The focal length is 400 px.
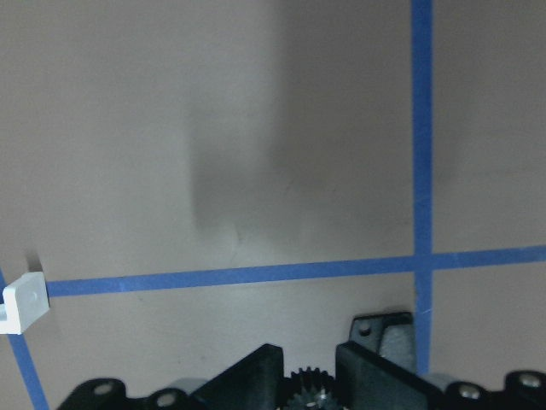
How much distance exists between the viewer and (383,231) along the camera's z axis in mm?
216

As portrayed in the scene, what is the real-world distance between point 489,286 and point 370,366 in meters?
0.14

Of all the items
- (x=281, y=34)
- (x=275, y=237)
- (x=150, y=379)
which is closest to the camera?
(x=281, y=34)

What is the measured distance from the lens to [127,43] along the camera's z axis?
18.6 centimetres

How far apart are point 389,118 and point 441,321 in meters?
0.12

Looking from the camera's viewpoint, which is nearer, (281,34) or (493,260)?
(281,34)

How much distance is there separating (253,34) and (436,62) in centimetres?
8.8

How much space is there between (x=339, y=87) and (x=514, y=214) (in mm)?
117

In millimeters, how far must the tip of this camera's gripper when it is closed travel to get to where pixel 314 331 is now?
78

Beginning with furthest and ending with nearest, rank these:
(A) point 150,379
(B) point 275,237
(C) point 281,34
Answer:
(A) point 150,379 > (B) point 275,237 > (C) point 281,34

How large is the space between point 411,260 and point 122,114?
0.563 ft

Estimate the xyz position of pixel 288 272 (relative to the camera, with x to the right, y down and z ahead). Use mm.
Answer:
(8, 37, 223)

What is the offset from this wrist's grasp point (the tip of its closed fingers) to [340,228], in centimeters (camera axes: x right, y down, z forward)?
(2.3, -4.6, 5.5)

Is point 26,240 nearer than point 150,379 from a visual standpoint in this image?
Yes

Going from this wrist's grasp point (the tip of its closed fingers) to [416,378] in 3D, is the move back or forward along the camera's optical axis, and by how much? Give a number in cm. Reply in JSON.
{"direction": "back", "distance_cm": 4.6}

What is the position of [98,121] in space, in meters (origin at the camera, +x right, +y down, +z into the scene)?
(-0.088, -0.042, 0.197)

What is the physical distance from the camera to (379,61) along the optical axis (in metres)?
0.19

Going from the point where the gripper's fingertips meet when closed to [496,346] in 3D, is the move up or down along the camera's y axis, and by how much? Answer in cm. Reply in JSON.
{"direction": "down", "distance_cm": 2.7}

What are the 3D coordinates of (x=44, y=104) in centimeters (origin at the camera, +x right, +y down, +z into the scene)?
(-11.4, -5.0, 19.5)

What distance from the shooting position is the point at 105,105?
195 mm

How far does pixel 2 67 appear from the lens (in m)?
0.19

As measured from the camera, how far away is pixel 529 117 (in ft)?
0.65

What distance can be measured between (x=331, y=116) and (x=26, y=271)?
18.9 centimetres

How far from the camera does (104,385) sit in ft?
0.33

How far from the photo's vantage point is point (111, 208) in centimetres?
21.2

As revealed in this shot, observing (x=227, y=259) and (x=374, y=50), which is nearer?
(x=374, y=50)

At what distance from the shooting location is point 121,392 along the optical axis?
0.10 meters
